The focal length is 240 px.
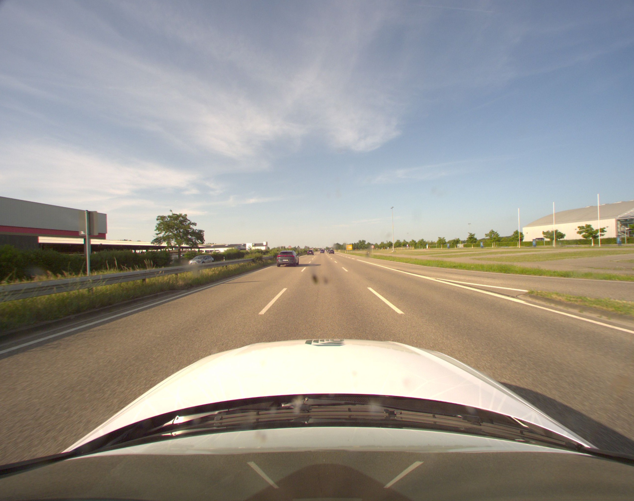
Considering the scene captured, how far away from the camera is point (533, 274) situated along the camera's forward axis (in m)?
13.8

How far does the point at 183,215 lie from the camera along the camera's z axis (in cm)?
5011

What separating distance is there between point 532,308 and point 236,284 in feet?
34.2

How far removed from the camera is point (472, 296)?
742 cm

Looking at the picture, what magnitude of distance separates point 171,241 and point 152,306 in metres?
50.0

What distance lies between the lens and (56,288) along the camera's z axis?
563 centimetres

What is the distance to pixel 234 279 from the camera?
519 inches

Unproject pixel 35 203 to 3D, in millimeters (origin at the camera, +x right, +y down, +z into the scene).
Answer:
(-38179, -6040, 31669)

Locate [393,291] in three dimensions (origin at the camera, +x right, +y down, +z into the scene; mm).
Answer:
(2592, 1509, 8573)

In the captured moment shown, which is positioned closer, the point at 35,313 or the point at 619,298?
the point at 35,313

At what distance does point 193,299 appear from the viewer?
7.70m

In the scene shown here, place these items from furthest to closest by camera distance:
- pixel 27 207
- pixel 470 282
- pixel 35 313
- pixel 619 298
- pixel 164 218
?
pixel 164 218 → pixel 27 207 → pixel 470 282 → pixel 619 298 → pixel 35 313

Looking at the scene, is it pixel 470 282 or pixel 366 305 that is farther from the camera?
pixel 470 282

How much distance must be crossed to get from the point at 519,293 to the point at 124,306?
11.9 meters

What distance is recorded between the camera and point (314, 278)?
1334 centimetres

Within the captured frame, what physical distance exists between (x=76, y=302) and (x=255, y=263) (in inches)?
653

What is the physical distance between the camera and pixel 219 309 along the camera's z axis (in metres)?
6.29

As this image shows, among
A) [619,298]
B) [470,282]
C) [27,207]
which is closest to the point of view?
[619,298]

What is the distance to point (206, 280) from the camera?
1125 centimetres

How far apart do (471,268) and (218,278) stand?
57.4 feet

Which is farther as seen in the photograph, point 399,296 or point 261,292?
point 261,292

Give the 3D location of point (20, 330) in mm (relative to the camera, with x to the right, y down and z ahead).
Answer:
(-5496, 1463, 4338)

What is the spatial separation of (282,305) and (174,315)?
2639 millimetres
